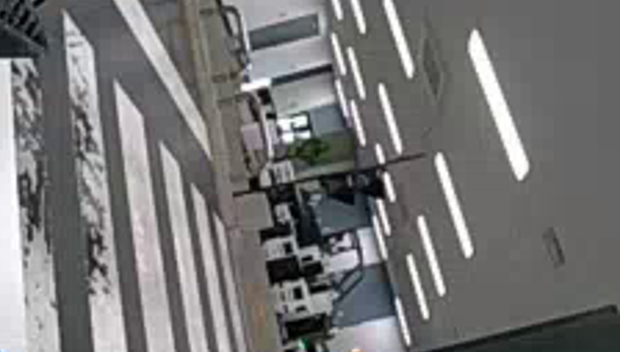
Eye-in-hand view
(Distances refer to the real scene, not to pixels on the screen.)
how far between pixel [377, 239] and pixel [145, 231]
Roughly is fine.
about 5.7 m
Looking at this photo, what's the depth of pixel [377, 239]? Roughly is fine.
about 9.1 m
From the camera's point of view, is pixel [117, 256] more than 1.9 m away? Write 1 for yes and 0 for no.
1
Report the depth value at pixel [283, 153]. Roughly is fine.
about 8.1 m
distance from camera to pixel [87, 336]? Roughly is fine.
about 2.6 m
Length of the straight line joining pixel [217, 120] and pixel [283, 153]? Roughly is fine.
about 1.1 m
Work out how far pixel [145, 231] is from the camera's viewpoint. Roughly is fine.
about 3.8 m
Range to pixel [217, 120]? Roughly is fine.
about 7.5 m
